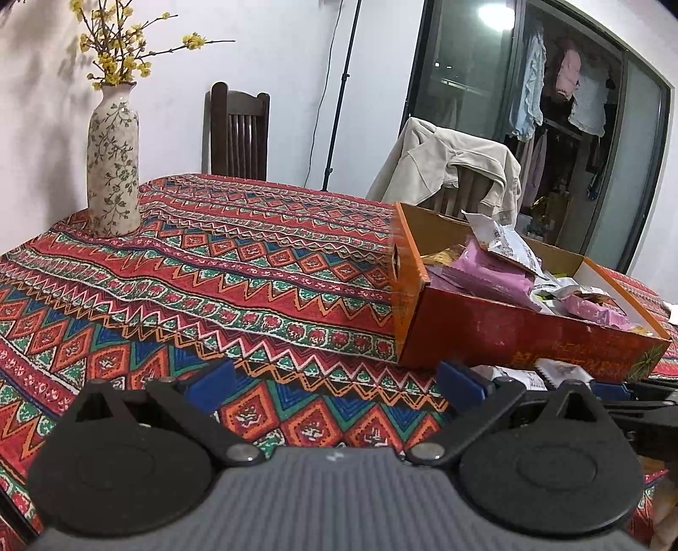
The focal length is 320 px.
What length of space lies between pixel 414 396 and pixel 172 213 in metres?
0.408

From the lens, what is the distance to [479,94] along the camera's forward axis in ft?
5.543

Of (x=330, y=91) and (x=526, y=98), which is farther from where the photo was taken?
(x=526, y=98)

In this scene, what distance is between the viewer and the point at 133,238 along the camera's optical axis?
1.073 feet

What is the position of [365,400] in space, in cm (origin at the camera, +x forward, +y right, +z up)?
(19.5, 1.9, -7.6)

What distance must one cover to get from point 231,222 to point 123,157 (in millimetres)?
180

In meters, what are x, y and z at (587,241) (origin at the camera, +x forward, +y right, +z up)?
(1.984, 2.061, 0.332)

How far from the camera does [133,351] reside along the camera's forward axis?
18.5 cm

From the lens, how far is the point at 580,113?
79.50 inches

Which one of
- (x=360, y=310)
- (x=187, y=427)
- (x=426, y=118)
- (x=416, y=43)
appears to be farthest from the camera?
(x=426, y=118)

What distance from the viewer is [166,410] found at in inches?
2.82

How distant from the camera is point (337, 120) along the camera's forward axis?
5.354 feet

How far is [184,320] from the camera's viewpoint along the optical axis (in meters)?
0.225

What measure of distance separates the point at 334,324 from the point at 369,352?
0.134 feet

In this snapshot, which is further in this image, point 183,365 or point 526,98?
point 526,98

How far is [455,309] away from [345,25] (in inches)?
72.88

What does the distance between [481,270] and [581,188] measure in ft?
13.425

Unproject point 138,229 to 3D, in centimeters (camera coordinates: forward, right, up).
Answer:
(35.5, -26.0, 7.0)

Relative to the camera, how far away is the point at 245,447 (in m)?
0.061

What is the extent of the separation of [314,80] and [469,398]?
5.767 feet

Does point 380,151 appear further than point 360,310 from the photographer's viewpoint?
Yes

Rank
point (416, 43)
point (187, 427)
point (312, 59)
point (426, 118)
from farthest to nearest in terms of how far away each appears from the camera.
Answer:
point (426, 118) → point (416, 43) → point (312, 59) → point (187, 427)

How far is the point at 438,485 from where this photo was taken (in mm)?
48
